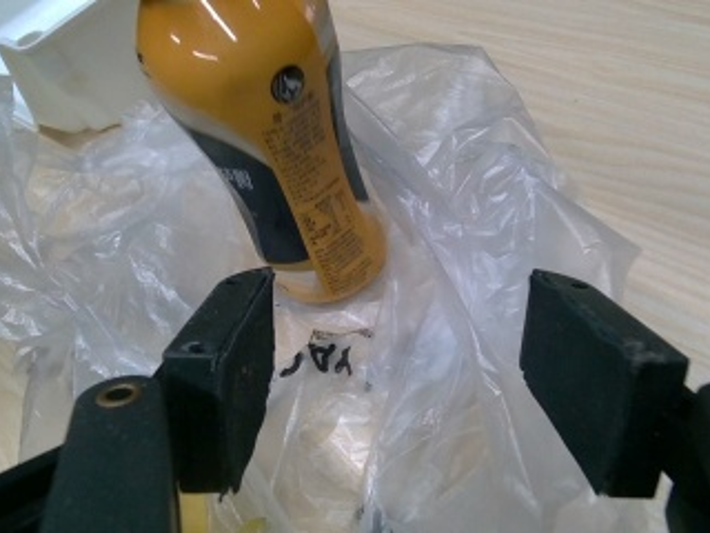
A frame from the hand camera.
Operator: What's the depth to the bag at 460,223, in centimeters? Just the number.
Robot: 18.3
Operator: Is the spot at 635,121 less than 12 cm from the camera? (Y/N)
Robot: N
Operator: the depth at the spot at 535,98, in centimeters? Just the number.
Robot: 28.3
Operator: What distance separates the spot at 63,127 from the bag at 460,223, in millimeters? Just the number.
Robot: 318
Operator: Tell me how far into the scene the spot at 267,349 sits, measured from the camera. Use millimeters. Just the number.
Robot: 94
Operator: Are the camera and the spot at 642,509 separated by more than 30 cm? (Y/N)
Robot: N
